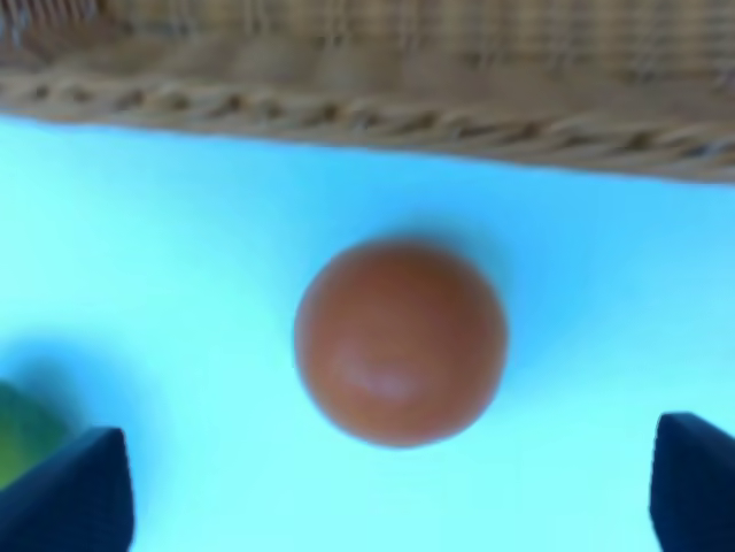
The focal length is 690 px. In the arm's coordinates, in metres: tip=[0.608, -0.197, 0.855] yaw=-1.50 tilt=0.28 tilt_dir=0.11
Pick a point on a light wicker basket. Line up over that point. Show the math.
Light wicker basket: pixel (368, 109)
Where the gripper would land: (386, 362)
Offset right in the image ≈ -0.004 m
Offset up in the image ≈ 0.066 m
Image right, in the arm's axes = (cos(yaw), sin(yaw)) = (cos(-1.50), sin(-1.50)) = (0.071, -0.997)
Image up, in the arm's axes = (-sin(yaw), cos(yaw)) = (0.997, 0.071)
Move = offset right * image right + offset up * image up = -0.004 * (0.071, -0.997) + 0.066 * (0.997, 0.071) = (0.066, 0.009) m
Target = tip + move = (0.608, -0.197) + (0.066, 0.009) = (0.674, -0.188) m
Distance to move = sqrt(0.066^2 + 0.009^2) = 0.067 m
Lined up before moving (within 0.02 m)? 0.067 >= 0.02, so no
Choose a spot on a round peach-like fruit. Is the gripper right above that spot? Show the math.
Round peach-like fruit: pixel (401, 340)
Where the gripper would land: (386, 362)
Offset right in the image ≈ 0.004 m
Offset up in the image ≈ 0.006 m
Image right, in the arm's axes = (cos(yaw), sin(yaw)) = (cos(-1.50), sin(-1.50)) = (0.071, -0.997)
Image up, in the arm's axes = (-sin(yaw), cos(yaw)) = (0.997, 0.071)
Move = offset right * image right + offset up * image up = 0.004 * (0.071, -0.997) + 0.006 * (0.997, 0.071) = (0.006, -0.004) m
Target = tip + move = (0.608, -0.197) + (0.006, -0.004) = (0.614, -0.201) m
Distance to move = sqrt(0.006^2 + (-0.004)^2) = 0.007 m
Lined up (within 0.02 m)? 0.007 < 0.02, so yes
